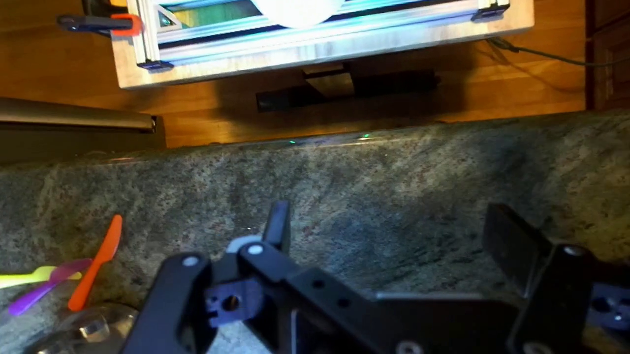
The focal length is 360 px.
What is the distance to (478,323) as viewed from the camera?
3.41 inches

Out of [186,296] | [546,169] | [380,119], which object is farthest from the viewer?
[380,119]

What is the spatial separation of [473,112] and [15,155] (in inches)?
55.25

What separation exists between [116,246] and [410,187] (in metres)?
0.45

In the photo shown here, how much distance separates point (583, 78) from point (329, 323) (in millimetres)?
1576

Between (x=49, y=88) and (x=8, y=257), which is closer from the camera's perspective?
(x=8, y=257)

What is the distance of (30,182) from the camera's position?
55.9 cm

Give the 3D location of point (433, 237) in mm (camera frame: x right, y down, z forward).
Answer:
(156, 80, 486)

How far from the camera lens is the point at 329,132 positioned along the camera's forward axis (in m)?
1.42

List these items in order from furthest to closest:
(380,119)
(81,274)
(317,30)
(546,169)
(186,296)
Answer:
(380,119) → (81,274) → (317,30) → (546,169) → (186,296)

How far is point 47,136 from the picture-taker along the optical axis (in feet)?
3.22

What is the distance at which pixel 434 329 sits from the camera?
8.5 centimetres

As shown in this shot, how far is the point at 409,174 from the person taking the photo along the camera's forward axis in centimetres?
48.1

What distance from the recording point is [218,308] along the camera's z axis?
4.44 inches

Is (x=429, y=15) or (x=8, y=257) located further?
(x=8, y=257)

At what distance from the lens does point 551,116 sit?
0.46 m

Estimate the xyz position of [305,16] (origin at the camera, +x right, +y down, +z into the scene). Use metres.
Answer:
(-0.016, -0.215, 0.479)

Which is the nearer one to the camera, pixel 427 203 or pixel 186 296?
pixel 186 296

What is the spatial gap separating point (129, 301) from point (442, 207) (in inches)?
19.37

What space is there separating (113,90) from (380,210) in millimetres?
1473

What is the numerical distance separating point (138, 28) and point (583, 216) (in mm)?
651

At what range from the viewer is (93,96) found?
1553 millimetres

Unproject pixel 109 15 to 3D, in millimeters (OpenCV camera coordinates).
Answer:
(-302, -237, 523)
